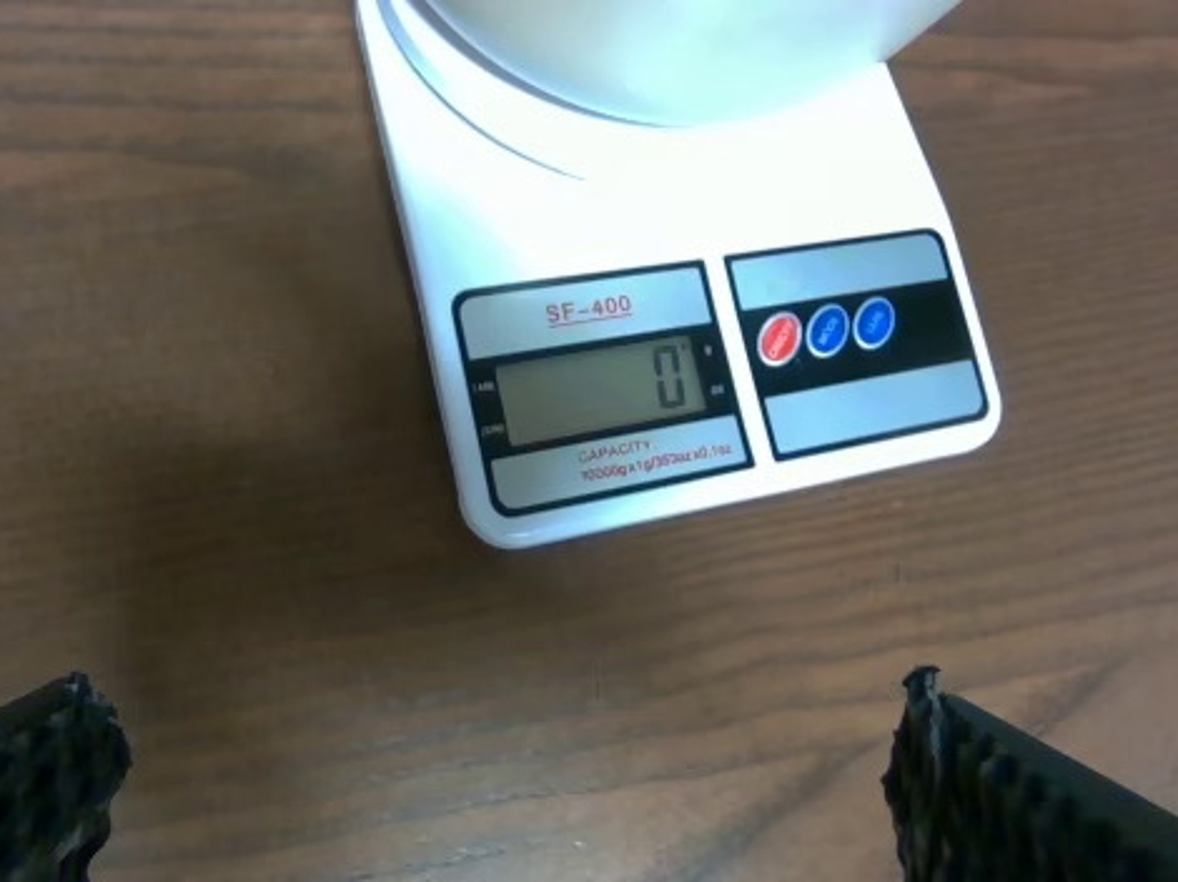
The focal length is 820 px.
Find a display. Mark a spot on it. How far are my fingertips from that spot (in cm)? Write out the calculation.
Where the fingertips would meet: at (504, 740), depth: about 9.5 cm
Display: at (615, 387), depth: about 20.2 cm
Forward = object depth - fingertip depth = 20.2 - 9.5 = 10.7 cm
Right of the fingertips: about 2.6 cm
Down from the fingertips: about -5.0 cm
Total distance = sqrt(forward^2 + right^2 + down^2) = sqrt(10.7^2 + 2.6^2 + (-5.0)^2) = 12.1 cm
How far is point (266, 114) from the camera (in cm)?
22.6
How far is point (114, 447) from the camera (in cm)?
19.4
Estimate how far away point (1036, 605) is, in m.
0.222
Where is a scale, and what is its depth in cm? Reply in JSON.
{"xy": [703, 334], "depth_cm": 20.8}
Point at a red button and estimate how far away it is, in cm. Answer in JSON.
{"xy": [783, 329], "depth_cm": 21.3}
